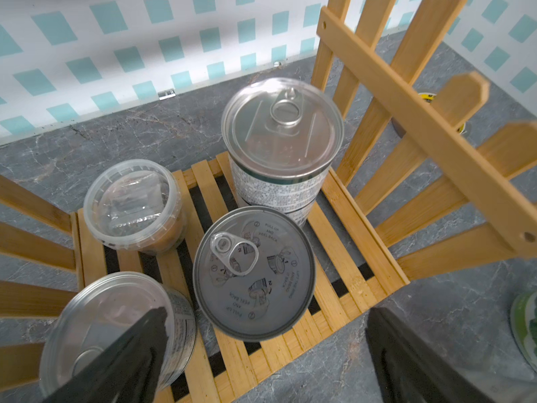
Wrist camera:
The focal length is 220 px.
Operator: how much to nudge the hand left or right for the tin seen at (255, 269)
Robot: 6 millimeters to the left
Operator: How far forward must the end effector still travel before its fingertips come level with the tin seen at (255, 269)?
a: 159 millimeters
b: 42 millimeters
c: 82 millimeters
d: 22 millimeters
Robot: b
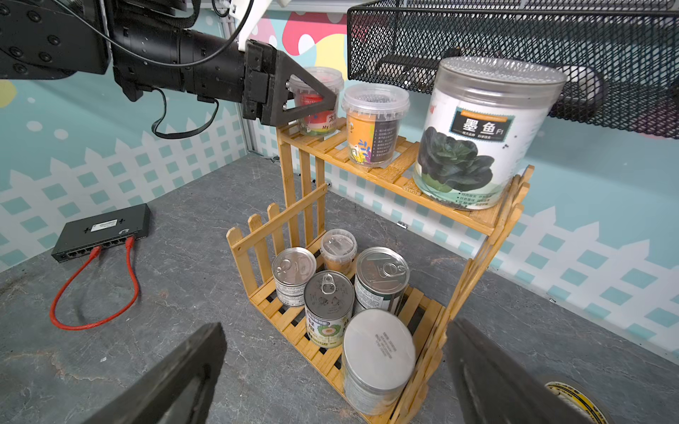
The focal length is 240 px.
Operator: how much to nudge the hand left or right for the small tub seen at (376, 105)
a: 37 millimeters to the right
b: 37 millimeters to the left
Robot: a
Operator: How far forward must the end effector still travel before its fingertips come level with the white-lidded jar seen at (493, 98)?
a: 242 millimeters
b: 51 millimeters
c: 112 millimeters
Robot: c
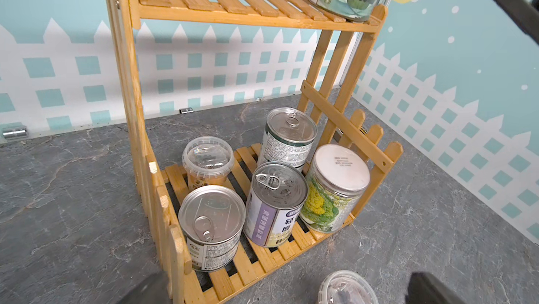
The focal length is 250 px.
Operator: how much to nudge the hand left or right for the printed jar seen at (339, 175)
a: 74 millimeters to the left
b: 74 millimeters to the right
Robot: b
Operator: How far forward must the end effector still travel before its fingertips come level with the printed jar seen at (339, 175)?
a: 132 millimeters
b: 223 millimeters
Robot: b
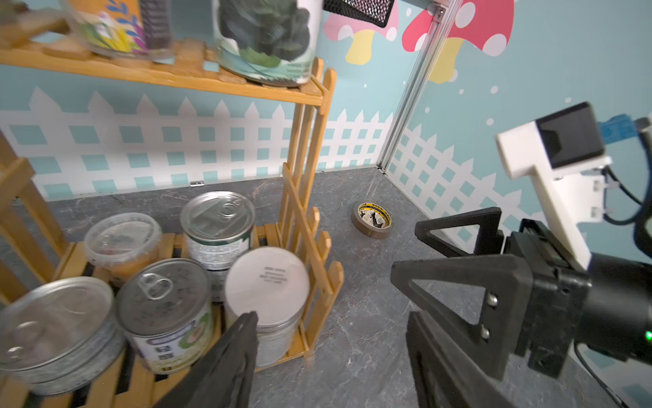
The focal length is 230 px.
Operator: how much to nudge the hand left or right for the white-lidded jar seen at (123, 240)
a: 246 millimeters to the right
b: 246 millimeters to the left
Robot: b
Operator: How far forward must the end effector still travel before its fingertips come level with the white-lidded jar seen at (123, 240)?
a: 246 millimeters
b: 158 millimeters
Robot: b
